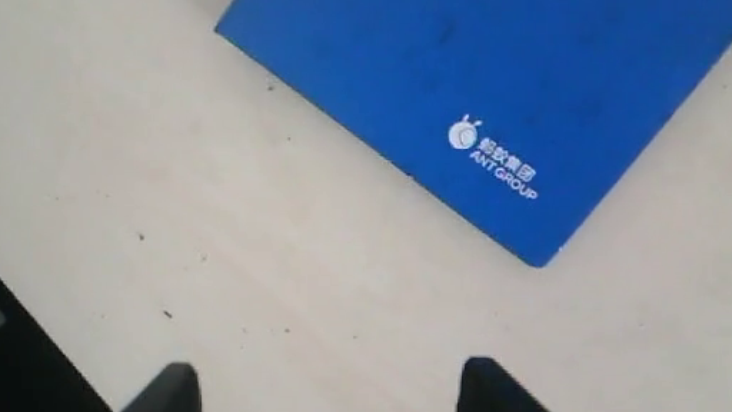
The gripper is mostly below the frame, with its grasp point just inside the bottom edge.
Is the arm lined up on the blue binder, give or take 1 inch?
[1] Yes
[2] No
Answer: 2
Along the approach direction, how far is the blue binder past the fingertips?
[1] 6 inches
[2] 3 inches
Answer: 1
